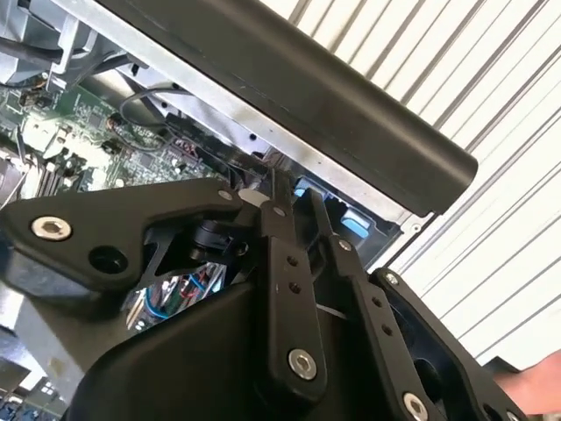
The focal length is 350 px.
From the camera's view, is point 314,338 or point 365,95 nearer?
point 314,338

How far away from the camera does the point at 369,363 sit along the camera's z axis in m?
0.07

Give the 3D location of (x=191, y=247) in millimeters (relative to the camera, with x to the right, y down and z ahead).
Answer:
(-27, 12, 106)

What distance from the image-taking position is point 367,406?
0.07 meters

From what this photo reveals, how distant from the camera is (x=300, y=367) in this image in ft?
0.21

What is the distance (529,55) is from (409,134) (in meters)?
0.20

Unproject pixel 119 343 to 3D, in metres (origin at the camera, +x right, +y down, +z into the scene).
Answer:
(-0.031, 0.026, 0.067)

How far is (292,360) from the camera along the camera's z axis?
0.211 ft

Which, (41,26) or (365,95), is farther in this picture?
(41,26)

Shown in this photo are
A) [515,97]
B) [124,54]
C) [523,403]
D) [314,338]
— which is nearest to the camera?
[314,338]

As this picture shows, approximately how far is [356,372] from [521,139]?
318mm

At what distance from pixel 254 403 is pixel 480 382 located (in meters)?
0.06

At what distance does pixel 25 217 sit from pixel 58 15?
215 mm

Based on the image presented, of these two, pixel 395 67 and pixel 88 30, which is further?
pixel 395 67

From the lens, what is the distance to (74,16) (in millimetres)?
155

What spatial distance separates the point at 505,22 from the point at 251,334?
319 millimetres

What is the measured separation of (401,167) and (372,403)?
0.12m

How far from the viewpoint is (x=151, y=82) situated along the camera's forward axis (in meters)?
0.23

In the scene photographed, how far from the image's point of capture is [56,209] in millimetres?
73

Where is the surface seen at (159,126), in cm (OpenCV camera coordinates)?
(-11.6, -7.9, 33.4)

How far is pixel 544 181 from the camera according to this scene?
31.8cm

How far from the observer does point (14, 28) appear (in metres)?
0.23

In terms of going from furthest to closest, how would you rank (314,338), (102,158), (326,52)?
(102,158) > (326,52) > (314,338)
